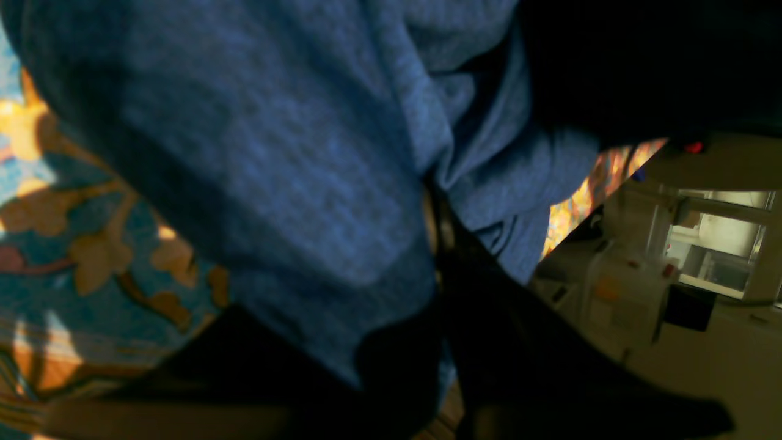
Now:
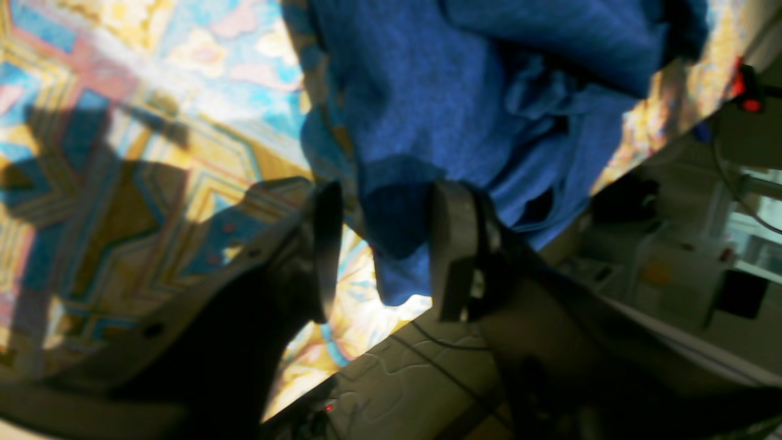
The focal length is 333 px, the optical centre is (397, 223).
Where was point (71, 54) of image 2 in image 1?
out of view
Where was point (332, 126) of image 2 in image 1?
[143, 297]
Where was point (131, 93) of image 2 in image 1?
out of view
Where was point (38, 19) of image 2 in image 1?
out of view
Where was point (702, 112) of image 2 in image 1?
[636, 165]
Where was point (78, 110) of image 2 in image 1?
out of view
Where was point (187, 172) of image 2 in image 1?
out of view
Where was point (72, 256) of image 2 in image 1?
out of view
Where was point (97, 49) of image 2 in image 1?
out of view
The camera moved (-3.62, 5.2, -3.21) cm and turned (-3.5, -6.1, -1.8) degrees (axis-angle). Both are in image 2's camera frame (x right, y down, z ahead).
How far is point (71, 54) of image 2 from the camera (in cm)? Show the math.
In image 1: out of view, so can't triangulate
Depth: about 8.5 cm
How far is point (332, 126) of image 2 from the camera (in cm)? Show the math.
In image 1: (143, 297)
Lens distortion: small
Without the rotation = (143, 297) rotated by (3.5, 6.1, 1.8) degrees = (196, 265)
Disparity in y = 265 - 126 = 139 px
Pixels from centre = 265 - 223 = 42 px
Depth = (focal length * move down - pixels from centre * move ahead) / disparity = (333 * 5.2 - 42 * (-3.21)) / 139 = (1731.6 - (-134.82)) / 139 = 1866.42 / 139 = 13.4 cm
